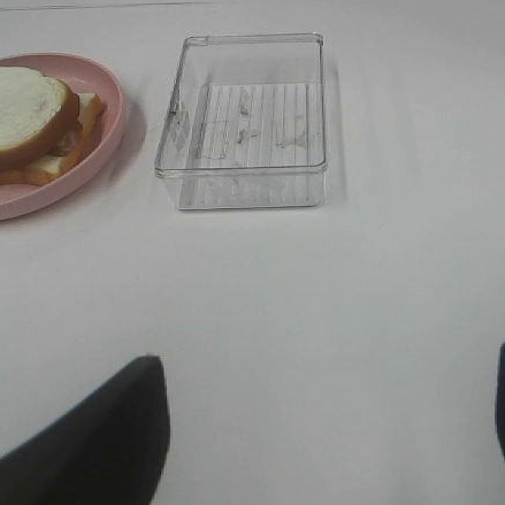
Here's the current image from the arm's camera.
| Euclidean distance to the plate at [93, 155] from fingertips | 0.415 m |
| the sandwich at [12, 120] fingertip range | 0.448 m |
